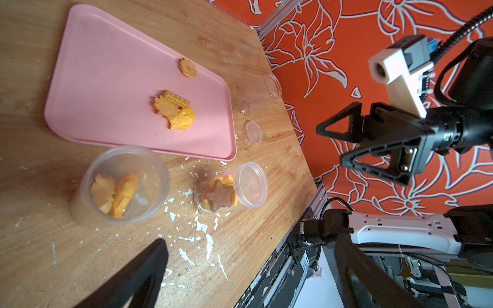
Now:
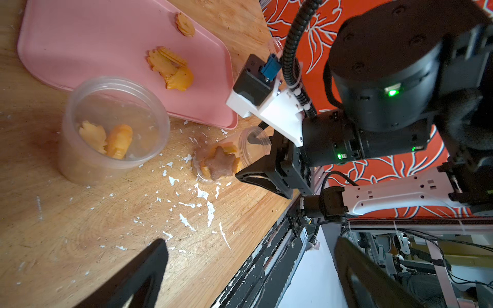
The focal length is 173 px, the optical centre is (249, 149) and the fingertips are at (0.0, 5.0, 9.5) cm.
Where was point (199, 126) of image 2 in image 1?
[199, 160]
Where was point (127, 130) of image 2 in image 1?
[133, 178]
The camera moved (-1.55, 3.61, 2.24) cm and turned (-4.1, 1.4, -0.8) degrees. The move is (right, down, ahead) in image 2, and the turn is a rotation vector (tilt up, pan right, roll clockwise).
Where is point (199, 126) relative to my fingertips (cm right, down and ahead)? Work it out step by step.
Match in image 1: (199, 160)
Lens distortion: small, but non-square pixels can throw off triangulation
Depth ≈ 32.8 cm
Right of the camera ≈ -9.5 cm
Down from the camera ≈ -4.0 cm
Offset = (right, down, depth) - fingertips = (-9.5, -4.0, 32.8) - (0.0, 5.0, 9.5) = (-9.5, -9.0, 23.3) cm
If I closed now, would that point be between the fingertips? no
